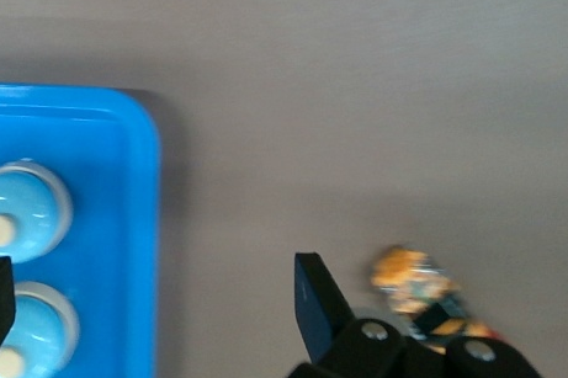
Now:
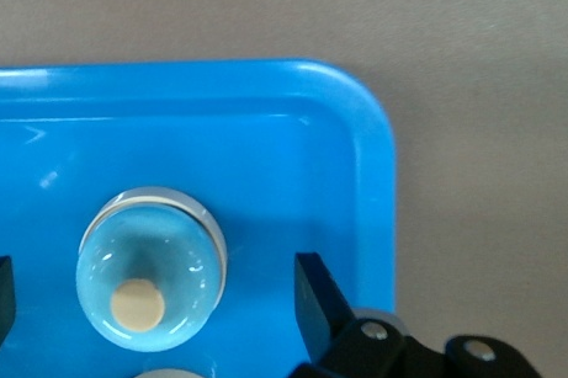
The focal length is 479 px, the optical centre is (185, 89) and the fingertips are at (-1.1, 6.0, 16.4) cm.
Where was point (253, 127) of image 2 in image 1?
[86, 127]
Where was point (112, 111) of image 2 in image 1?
[4, 111]
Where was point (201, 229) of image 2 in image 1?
[46, 188]
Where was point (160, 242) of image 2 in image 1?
[18, 194]
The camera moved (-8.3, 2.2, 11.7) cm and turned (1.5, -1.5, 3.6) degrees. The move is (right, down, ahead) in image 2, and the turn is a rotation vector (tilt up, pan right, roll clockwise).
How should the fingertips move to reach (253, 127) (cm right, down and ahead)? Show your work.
Same point in image 1: (86, 127)
Lens distortion: small
Corrected for the turn = (86, 127) rotated by (-1.5, 1.5, -3.6) degrees = (102, 145)
Parallax in x = 102 − 253 = -151 px
Pixels from centre = 102 − 185 = -83 px
Depth = (focal length × move right − pixels from centre × move ahead) ÷ parallax = (479 × (-8.3) − (-83) × 11.7) ÷ (-151) = (-3975.7 − (-971.1)) ÷ (-151) = -3004.6 ÷ (-151) = 19.9 cm
Right of the camera = (x − centre x) × depth ÷ focal length = (253 − 185) × 19.9 ÷ 479 = 2.8 cm
Down from the camera = (y − centre y) × depth ÷ focal length = (127 − 89) × 19.9 ÷ 479 = 1.6 cm
From the fingertips = (right, down, depth) − fingertips = (2.8, 1.6, 19.9) − (-1.1, 6.0, 16.4) = (3.9, -4.4, 3.5) cm
Would closing now pinch that exact spot? no
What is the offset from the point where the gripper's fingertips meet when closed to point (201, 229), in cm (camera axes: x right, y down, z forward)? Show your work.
Same point in image 1: (46, 188)
Lens distortion: small
Corrected for the turn = (46, 188) rotated by (-1.5, 1.5, -3.6) degrees = (66, 209)
Parallax in x = 66 − 201 = -135 px
Pixels from centre = 66 − 185 = -119 px
Depth = (focal length × move right − pixels from centre × move ahead) ÷ parallax = (479 × (-8.3) − (-119) × 11.7) ÷ (-135) = (-3975.7 − (-1392.3)) ÷ (-135) = -2583.4 ÷ (-135) = 19.1 cm
Right of the camera = (x − centre x) × depth ÷ focal length = (201 − 185) × 19.1 ÷ 479 = 0.6 cm
Down from the camera = (y − centre y) × depth ÷ focal length = (229 − 89) × 19.1 ÷ 479 = 5.6 cm
From the fingertips = (right, down, depth) − fingertips = (0.6, 5.6, 19.1) − (-1.1, 6.0, 16.4) = (1.7, -0.4, 2.7) cm
Would closing now pinch that exact spot? no
